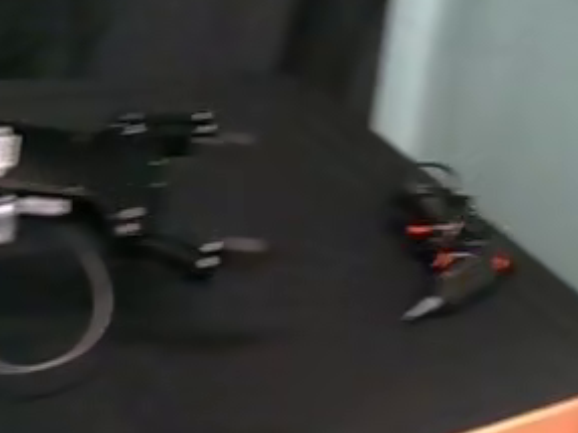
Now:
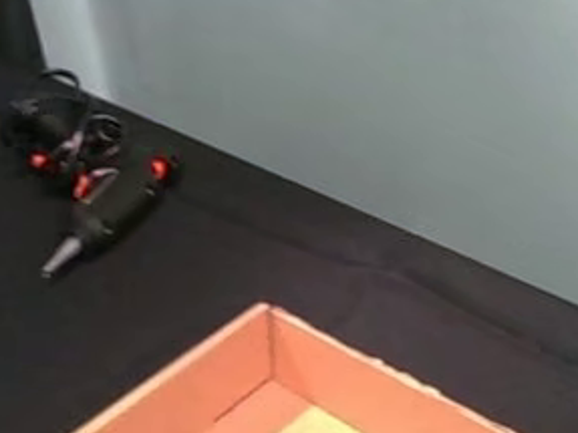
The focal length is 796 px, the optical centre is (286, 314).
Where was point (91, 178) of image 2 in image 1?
[452, 256]
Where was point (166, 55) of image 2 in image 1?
[474, 154]
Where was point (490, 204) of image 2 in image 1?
out of view
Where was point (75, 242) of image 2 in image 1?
[435, 302]
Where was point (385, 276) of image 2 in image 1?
out of view
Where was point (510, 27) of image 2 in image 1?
out of view
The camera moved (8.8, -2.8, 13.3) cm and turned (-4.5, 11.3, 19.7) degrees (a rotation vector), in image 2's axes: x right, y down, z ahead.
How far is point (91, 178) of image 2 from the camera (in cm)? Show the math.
Match in image 1: (452, 256)
Lens distortion: small
Without the rotation = (452, 256) rotated by (4.5, -11.3, -19.7) degrees = (257, 170)
Shift in x = 257 - 91 = 166 px
Pixels from centre = 257 - 286 = -29 px
Depth = (focal length * move right - pixels from centre * move ahead) / shift = (796 * 8.8 - (-29) * 13.3) / 166 = (7004.8 - (-385.7)) / 166 = 7390.5 / 166 = 44.5 cm
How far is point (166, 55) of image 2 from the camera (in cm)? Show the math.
Match in image 1: (474, 154)
Lens distortion: small
Without the rotation = (474, 154) rotated by (4.5, -11.3, -19.7) degrees = (244, 65)
Shift in x = 244 - 166 = 78 px
Pixels from centre = 244 - 286 = -42 px
Depth = (focal length * move right - pixels from centre * move ahead) / shift = (796 * 8.8 - (-42) * 13.3) / 78 = (7004.8 - (-558.6)) / 78 = 7563.4 / 78 = 97.0 cm
